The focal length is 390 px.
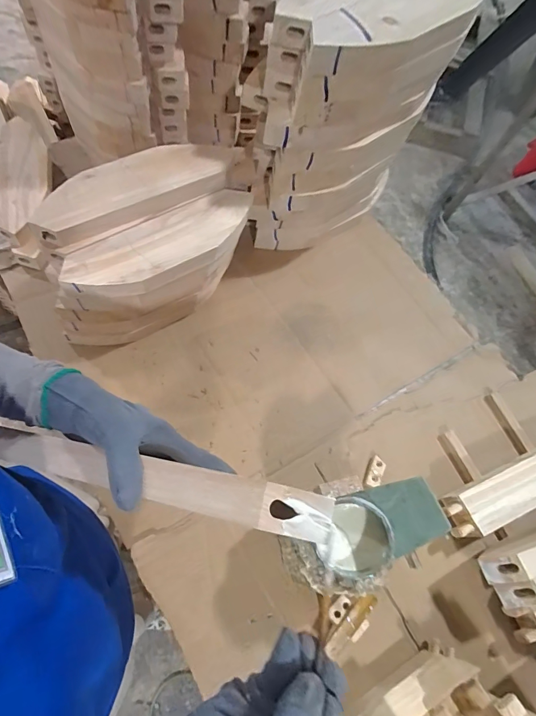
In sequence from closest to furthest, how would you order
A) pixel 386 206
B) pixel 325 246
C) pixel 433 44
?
pixel 433 44 < pixel 325 246 < pixel 386 206

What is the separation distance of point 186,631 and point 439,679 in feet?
1.11

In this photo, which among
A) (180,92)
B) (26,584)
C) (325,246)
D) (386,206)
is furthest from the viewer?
(386,206)

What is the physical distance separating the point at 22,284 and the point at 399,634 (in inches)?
34.42

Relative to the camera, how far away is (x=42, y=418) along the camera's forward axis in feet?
1.03

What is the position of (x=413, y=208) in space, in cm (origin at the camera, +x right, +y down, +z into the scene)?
(66.0, -68.9, 209.1)

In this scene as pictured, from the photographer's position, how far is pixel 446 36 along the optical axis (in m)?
0.64

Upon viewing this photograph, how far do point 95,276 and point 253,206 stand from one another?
1.007 feet

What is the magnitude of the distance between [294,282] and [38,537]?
25.34 inches

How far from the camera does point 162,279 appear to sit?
0.58 m

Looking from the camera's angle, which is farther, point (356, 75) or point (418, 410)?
point (418, 410)

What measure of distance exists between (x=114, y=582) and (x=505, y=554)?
494 mm

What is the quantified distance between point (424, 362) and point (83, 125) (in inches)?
32.48

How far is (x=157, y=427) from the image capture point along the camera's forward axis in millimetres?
311

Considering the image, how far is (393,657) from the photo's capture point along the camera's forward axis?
0.54 meters

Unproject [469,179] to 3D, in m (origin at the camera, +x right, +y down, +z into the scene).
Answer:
(0.925, -0.827, 2.160)

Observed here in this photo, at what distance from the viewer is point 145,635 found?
103.7 cm

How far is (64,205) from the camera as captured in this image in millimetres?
564

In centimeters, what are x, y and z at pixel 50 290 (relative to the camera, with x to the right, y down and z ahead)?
(-41.9, -12.6, 69.7)

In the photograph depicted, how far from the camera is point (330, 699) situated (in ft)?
0.70

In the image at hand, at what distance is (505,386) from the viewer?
0.78 metres

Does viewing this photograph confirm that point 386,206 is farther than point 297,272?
Yes
